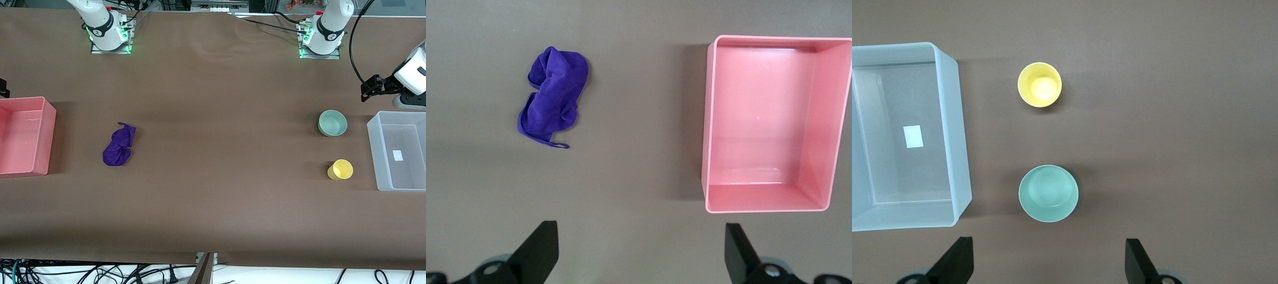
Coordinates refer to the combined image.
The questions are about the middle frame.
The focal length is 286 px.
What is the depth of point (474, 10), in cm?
52.3
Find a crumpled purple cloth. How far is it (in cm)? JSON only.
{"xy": [552, 98], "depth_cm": 50.8}
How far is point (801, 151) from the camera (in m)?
0.62
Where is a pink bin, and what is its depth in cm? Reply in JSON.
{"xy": [708, 124], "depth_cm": 53.2}
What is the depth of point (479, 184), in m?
0.61
